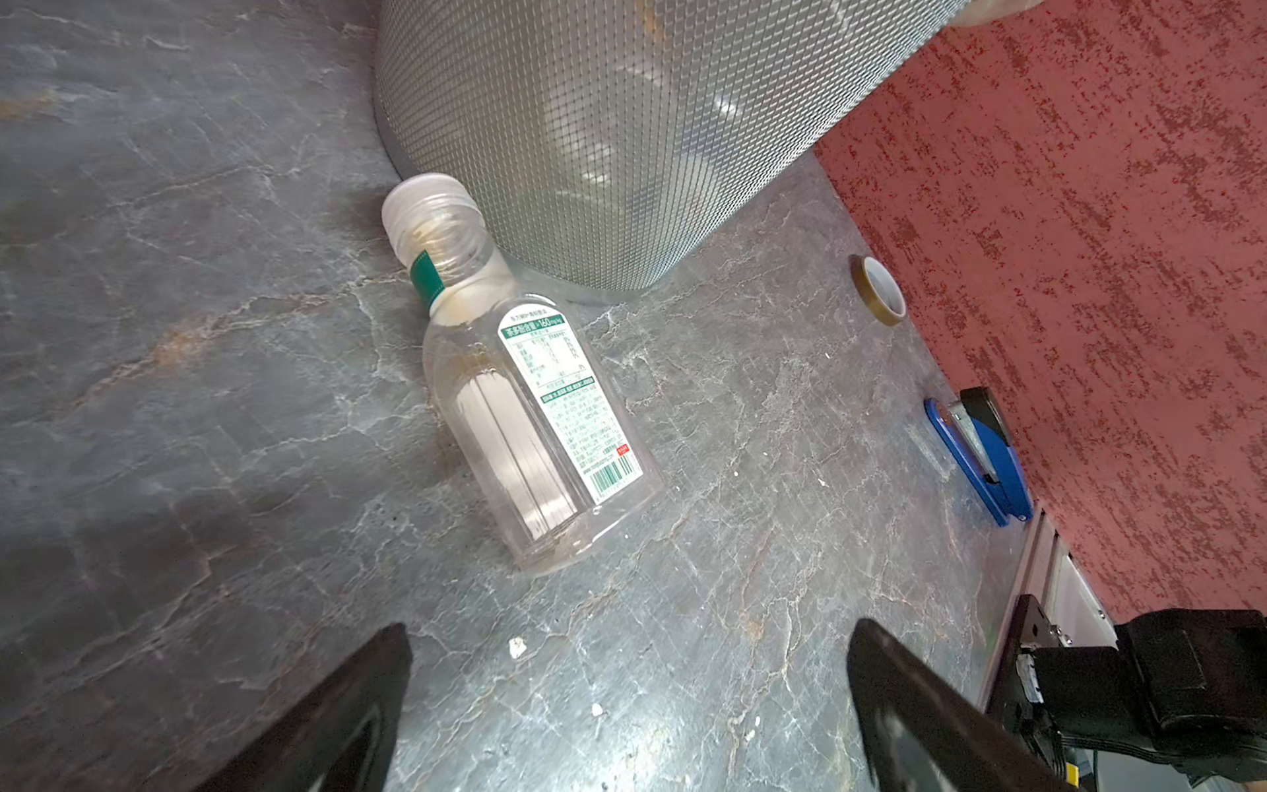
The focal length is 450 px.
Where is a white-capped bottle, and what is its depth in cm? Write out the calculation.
Pixel: (561, 460)
Endpoints: (407, 180), (600, 537)
Apparent size = √((600 − 407)² + (537 − 180)²) = 406 px
Actual size ≈ 15.8 cm
Depth = focal length × actual size ÷ apparent size = 450 × 15.8 ÷ 406 = 17.5 cm
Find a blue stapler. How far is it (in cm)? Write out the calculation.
Pixel: (974, 433)
Endpoints: (957, 402), (1017, 518)
Apparent size = √((1017 − 957)² + (518 − 402)²) = 131 px
Actual size ≈ 13.9 cm
Depth = focal length × actual size ÷ apparent size = 450 × 13.9 ÷ 131 = 47.7 cm
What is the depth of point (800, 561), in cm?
29.6
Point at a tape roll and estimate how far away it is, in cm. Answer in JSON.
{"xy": [873, 282], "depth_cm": 57.4}
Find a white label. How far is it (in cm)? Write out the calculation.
Pixel: (543, 348)
Endpoints: (520, 306), (623, 487)
Apparent size = √((623 − 520)² + (487 − 306)²) = 208 px
Actual size ≈ 7.7 cm
Depth = focal length × actual size ÷ apparent size = 450 × 7.7 ÷ 208 = 16.7 cm
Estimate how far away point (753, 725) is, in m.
0.228
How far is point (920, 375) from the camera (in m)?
0.553
